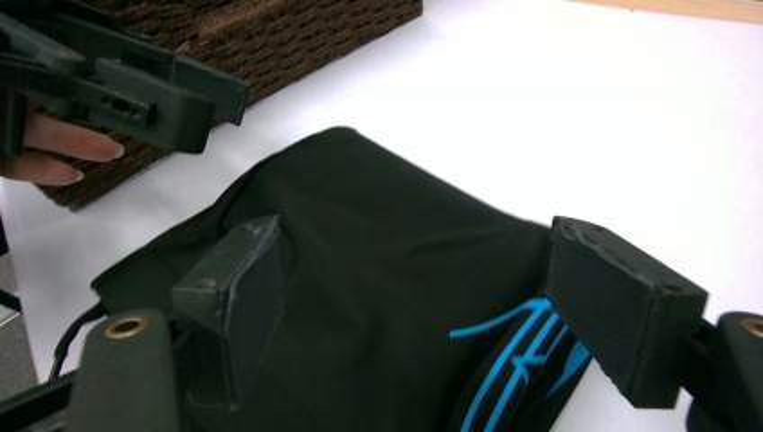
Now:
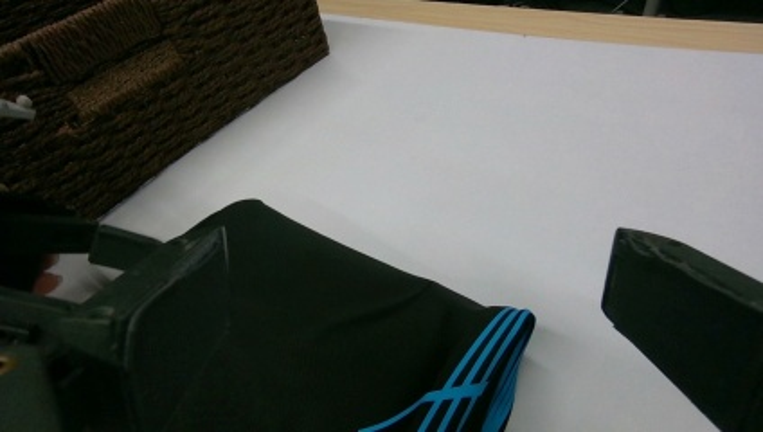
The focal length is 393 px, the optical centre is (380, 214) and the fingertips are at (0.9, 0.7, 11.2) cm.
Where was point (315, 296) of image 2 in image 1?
[405, 217]
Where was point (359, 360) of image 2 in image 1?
[448, 277]
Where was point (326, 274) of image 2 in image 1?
[416, 200]
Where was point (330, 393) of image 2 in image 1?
[420, 300]
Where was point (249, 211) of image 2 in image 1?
[343, 137]
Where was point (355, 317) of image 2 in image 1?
[444, 241]
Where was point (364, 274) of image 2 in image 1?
[455, 204]
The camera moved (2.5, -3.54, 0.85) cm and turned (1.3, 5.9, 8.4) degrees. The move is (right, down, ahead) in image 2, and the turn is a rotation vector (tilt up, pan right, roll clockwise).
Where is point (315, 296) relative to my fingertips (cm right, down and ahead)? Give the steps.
Match in image 1: (405, 217)
Lens distortion: small
Without the rotation = (405, 217) rotated by (-1.3, -5.9, -8.4) degrees = (365, 225)
Disparity in y = 225 - 296 = -71 px
Pixels from centre = 225 - 214 = 11 px
Depth = (focal length · move down - pixels from centre · move ahead) / disparity = (393 · (-3.54) - 11 · 0.85) / (-71) = (-1391.22 - 9.35) / (-71) = -1400.57 / (-71) = 19.7 cm
Right of the camera = (x - centre x) · depth / focal length = (315 - 380) · 19.7 / 393 = -3.3 cm
Down from the camera = (y - centre y) · depth / focal length = (296 - 214) · 19.7 / 393 = 4.1 cm
From the fingertips = (right, down, depth) - fingertips = (-3.3, 4.1, 19.7) - (0.9, 0.7, 11.2) = (-4.2, 3.4, 8.5) cm
Between the fingers? no
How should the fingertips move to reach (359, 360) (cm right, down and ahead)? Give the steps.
Match in image 1: (448, 277)
Lens distortion: small
Without the rotation = (448, 277) rotated by (-1.3, -5.9, -8.4) degrees = (416, 278)
Disparity in y = 278 - 360 = -82 px
Pixels from centre = 278 - 214 = 64 px
Depth = (focal length · move down - pixels from centre · move ahead) / disparity = (393 · (-3.54) - 64 · 0.85) / (-82) = (-1391.22 - 54.4) / (-82) = -1445.62 / (-82) = 17.6 cm
Right of the camera = (x - centre x) · depth / focal length = (359 - 380) · 17.6 / 393 = -0.9 cm
Down from the camera = (y - centre y) · depth / focal length = (360 - 214) · 17.6 / 393 = 6.5 cm
From the fingertips = (right, down, depth) - fingertips = (-0.9, 6.5, 17.6) - (0.9, 0.7, 11.2) = (-1.8, 5.8, 6.4) cm
Between the fingers? no
